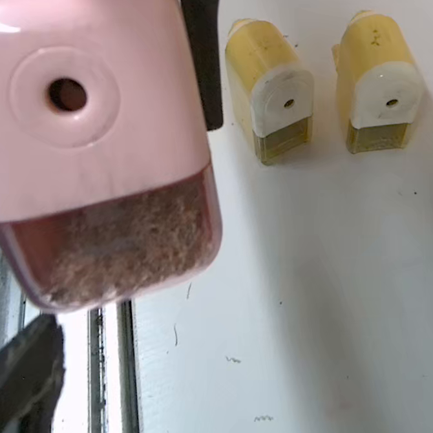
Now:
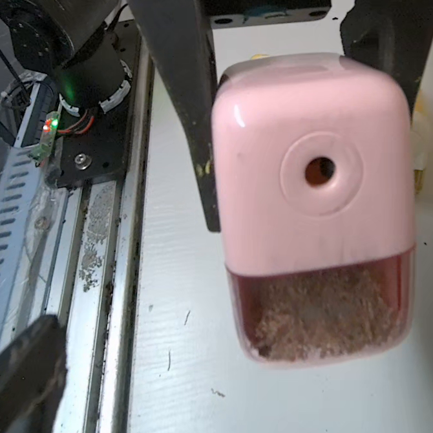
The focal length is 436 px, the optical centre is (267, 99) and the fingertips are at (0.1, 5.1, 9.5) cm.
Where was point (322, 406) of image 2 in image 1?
[340, 355]
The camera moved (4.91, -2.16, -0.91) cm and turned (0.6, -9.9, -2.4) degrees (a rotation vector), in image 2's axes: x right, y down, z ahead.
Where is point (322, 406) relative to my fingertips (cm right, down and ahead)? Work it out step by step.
Match in image 1: (340, 355)
Lens distortion: small
Without the rotation = (340, 355) rotated by (-0.6, 9.9, 2.4) degrees = (410, 377)
Parallax in x = 410 - 322 = 88 px
Pixels from centre = 410 - 267 = 143 px
Depth = (focal length * move right - pixels from centre * move ahead) / parallax = (436 * 4.91 - 143 * (-0.91)) / 88 = (2140.76 - (-130.13)) / 88 = 2270.89 / 88 = 25.8 cm
Right of the camera ≈ 3.2 cm
Down from the camera ≈ 17.0 cm
Offset = (right, down, depth) - fingertips = (3.2, 17.0, 25.8) - (0.1, 5.1, 9.5) = (3.1, 11.9, 16.3) cm
Would the fingertips close on that exact spot? no
